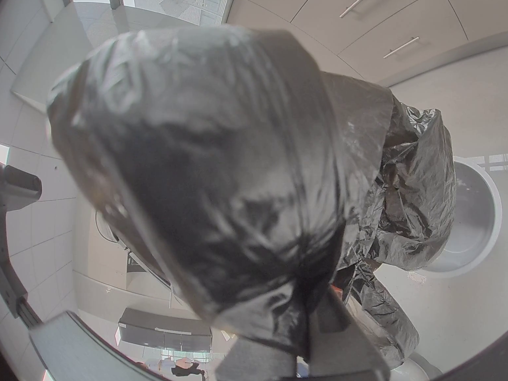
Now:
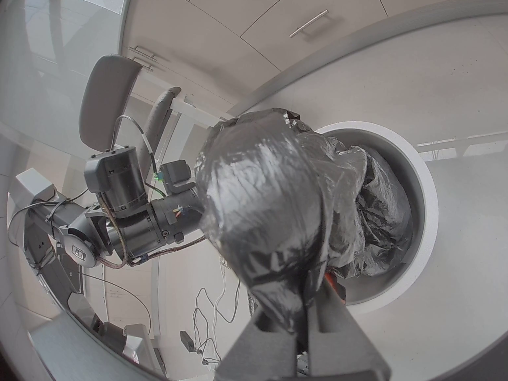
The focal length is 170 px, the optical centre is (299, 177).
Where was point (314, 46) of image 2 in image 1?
[403, 65]
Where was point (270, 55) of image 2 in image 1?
[363, 71]
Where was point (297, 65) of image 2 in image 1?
[385, 79]
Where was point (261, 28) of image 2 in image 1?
[357, 48]
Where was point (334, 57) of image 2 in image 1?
[419, 72]
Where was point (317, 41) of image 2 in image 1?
[406, 61]
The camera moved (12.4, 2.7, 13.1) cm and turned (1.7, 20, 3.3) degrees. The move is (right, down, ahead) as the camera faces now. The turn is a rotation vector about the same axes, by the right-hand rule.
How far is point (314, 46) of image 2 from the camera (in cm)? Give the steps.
Same point in image 1: (403, 65)
Lens distortion: too large to triangulate
Depth by eye ≈ 51.5 cm
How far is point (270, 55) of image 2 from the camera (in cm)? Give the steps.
Same point in image 1: (363, 71)
Lens distortion: too large to triangulate
Depth by eye ≈ 56.2 cm
